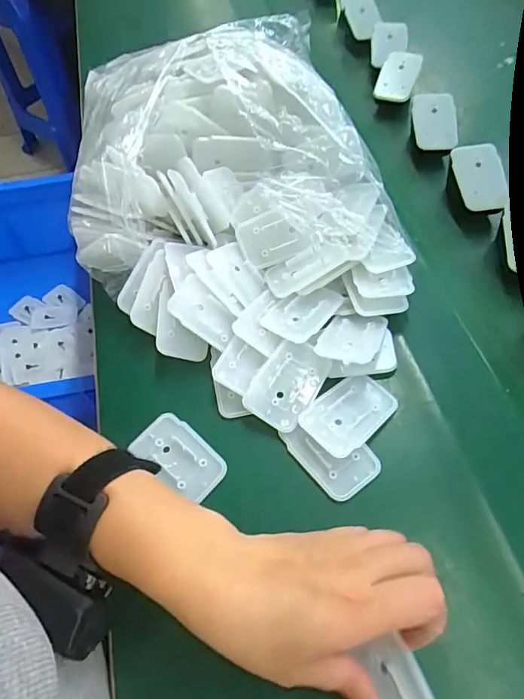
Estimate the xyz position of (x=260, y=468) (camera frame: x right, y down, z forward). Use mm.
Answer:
(-1, 83, 323)

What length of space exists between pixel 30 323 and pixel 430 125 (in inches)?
23.85

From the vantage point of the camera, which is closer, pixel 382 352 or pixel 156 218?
pixel 382 352

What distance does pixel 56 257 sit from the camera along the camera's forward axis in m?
0.798

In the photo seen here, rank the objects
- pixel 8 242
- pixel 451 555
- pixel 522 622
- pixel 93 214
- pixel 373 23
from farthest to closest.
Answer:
pixel 8 242, pixel 373 23, pixel 93 214, pixel 451 555, pixel 522 622

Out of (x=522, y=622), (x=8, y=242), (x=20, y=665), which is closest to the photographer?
(x=20, y=665)

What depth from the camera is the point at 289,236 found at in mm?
387

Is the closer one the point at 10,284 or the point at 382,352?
the point at 382,352

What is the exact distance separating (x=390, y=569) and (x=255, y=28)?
0.463m

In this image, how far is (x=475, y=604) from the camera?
10.76 inches

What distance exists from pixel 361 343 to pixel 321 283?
0.196ft

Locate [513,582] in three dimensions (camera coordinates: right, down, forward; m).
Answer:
(0.150, 0.138, 0.276)

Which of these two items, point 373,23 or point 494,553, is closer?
point 494,553

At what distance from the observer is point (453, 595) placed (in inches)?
10.94

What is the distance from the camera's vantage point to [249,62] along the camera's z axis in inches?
15.04

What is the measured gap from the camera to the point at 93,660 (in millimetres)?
249

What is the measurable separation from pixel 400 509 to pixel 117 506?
0.179 metres

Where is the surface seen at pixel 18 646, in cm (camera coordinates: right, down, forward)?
(-8.8, 10.8, 16.9)

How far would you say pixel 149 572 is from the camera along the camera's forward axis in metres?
0.227

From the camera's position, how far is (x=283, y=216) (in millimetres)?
380

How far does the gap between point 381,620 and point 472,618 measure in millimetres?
93

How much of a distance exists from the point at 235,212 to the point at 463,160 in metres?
0.210

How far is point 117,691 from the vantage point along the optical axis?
25.7 cm
